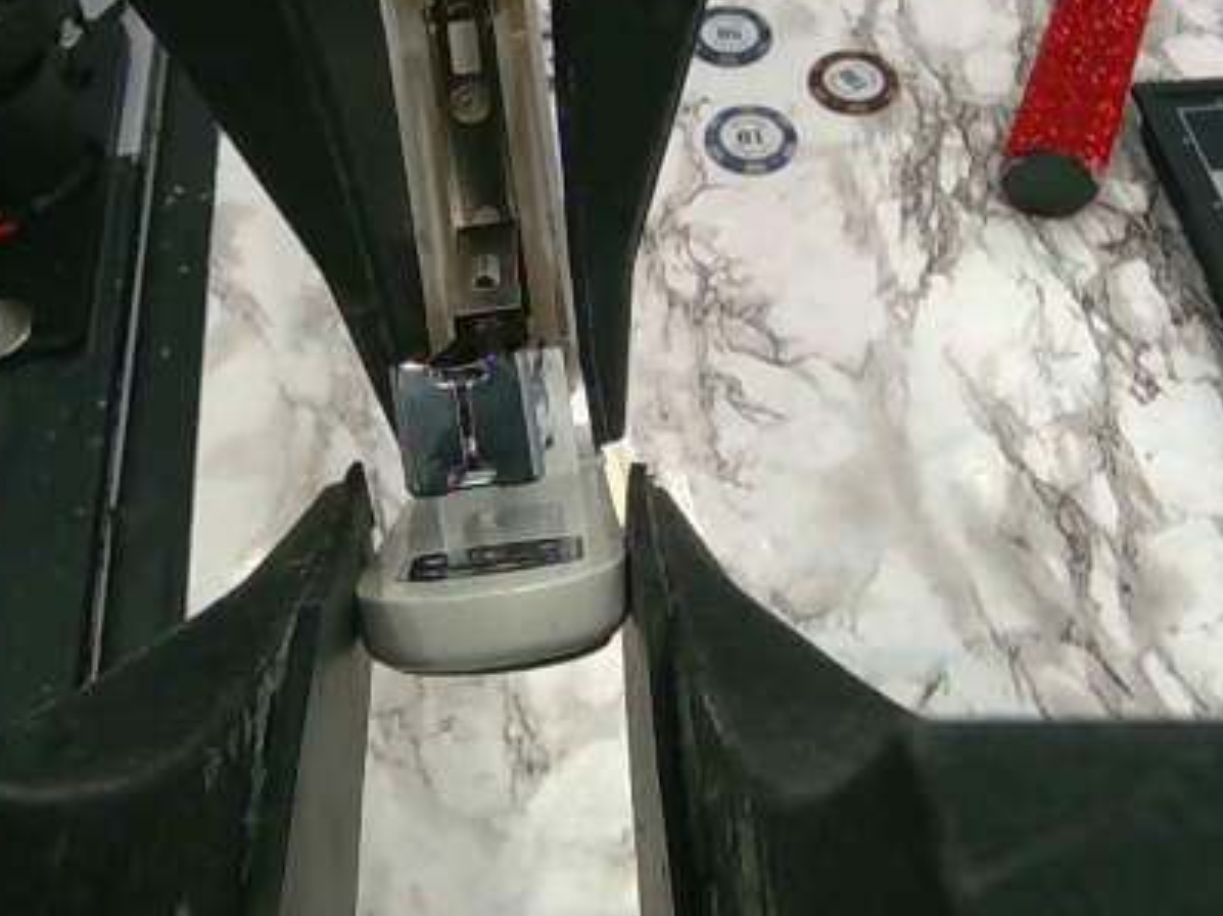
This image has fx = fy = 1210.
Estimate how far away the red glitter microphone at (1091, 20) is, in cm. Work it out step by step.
Real span ≈ 3.8 cm
Opposite edges: (1055, 8), (1142, 37)
Span in pixels = √((1142 - 1055)² + (37 - 8)²) = 92 px
Depth = focal length × real span / span in pixels = 1210 × 3.8 / 92 = 50.0 cm
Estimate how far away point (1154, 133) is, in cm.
49.1
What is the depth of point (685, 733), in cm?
8.7
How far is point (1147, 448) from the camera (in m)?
0.43
